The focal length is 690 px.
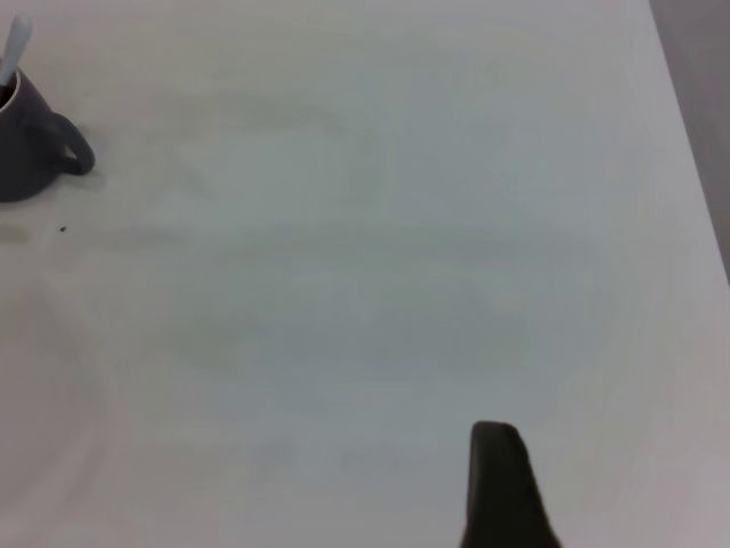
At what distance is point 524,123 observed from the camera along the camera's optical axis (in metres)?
0.629

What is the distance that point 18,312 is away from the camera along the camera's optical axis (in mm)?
522

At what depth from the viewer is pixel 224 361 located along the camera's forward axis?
1.665ft

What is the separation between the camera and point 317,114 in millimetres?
626

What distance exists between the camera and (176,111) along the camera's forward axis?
622 millimetres

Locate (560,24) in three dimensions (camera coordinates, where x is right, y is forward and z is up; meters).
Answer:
(0.200, 0.694, 0.253)

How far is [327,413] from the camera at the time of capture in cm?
49.0

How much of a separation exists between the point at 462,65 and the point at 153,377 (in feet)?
1.318

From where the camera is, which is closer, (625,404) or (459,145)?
(625,404)

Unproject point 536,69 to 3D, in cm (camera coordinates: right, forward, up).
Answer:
(16.9, 66.3, 20.0)

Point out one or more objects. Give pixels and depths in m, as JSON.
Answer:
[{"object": "cup", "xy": [29, 142], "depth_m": 0.537}]

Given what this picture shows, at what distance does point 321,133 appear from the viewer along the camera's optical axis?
61.6 cm

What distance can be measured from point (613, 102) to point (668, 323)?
226 mm

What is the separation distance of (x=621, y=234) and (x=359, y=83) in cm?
26.9

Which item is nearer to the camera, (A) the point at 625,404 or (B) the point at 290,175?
(A) the point at 625,404

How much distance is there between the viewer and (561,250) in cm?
56.4

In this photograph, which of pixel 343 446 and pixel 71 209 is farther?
pixel 71 209

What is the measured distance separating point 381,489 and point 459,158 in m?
0.293
